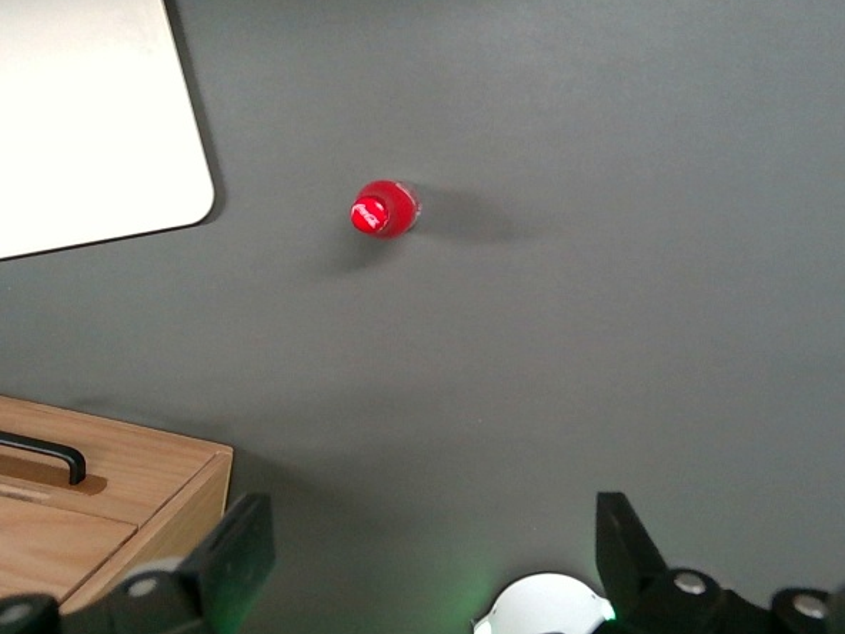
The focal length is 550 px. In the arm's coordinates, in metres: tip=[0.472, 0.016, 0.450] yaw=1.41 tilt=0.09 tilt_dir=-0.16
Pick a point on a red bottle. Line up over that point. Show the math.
Red bottle: at (386, 212)
Where the gripper would land: (455, 271)
Gap right in the picture ≈ -0.048 m
Gap up in the picture ≈ 0.073 m
Picture right, in the arm's axes = (cos(yaw), sin(yaw)) = (cos(1.41), sin(1.41)) = (0.160, 0.987)
Picture up, in the arm's axes = (-sin(yaw), cos(yaw)) = (-0.987, 0.160)
Move = gap right × picture right + gap up × picture up = -0.048 × (0.160, 0.987) + 0.073 × (-0.987, 0.160) = (-0.080, -0.036) m
New position = tip + move = (0.472, 0.016) + (-0.080, -0.036) = (0.392, -0.020) m
Length of the move = √((-0.080)² + (-0.036)²) = 0.088 m
Lined up to begin with (within 0.02 m)? 0.088 ≥ 0.02, so no
